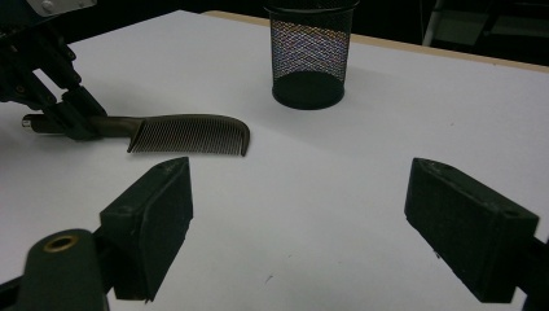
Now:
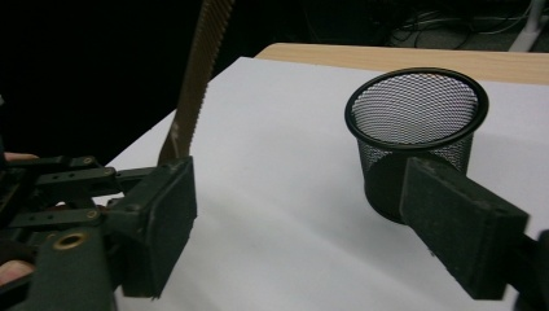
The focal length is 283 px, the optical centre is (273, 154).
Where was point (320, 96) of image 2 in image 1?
[248, 40]
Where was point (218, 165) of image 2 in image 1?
[143, 71]
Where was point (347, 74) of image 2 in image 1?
hidden
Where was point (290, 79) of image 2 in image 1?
[224, 28]
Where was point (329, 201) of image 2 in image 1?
[242, 96]
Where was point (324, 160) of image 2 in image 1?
[243, 74]
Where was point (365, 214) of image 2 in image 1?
[270, 103]
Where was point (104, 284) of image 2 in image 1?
on the gripper
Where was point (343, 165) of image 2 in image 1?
[258, 78]
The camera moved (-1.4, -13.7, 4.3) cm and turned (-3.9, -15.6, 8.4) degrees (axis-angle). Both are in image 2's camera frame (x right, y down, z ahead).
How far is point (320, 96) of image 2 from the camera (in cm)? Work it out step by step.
Same point in image 1: (248, 40)
Lens distortion: small
Corrected for the turn = (248, 40) rotated by (3.9, 15.6, -8.4) degrees = (307, 16)
Shift in y = 16 − 96 = -80 px
Pixels from centre = 16 − 154 = -138 px
Depth = (focal length × move down − pixels from centre × move ahead) ÷ shift = (283 × (-13.7) − (-138) × 4.3) ÷ (-80) = (-3877.1 − (-593.4)) ÷ (-80) = -3283.7 ÷ (-80) = 41.0 cm
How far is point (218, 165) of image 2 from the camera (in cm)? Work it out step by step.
Same point in image 1: (143, 71)
Lens distortion: small
Corrected for the turn = (143, 71) rotated by (3.9, 15.6, -8.4) degrees = (215, 71)
Shift in y = 71 − 165 = -94 px
Pixels from centre = 71 − 154 = -83 px
Depth = (focal length × move down − pixels from centre × move ahead) ÷ shift = (283 × (-13.7) − (-83) × 4.3) ÷ (-94) = (-3877.1 − (-356.9)) ÷ (-94) = -3520.2 ÷ (-94) = 37.4 cm
